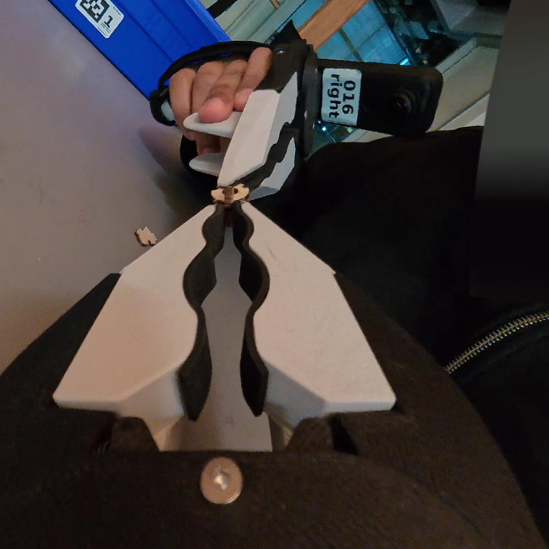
**Question:** Who's farther from the camera here, the spot at (351, 70) or the spot at (340, 145)?
**Answer:** The spot at (340, 145) is the farther one.

**Question:** Say how much deeper the spot at (99, 94) sits than the spot at (364, 300).
**Answer:** It's 18.9 centimetres farther away.

**Question:** Is the spot at (27, 298) out past 6 centimetres from the camera? True or false?
**Answer:** True

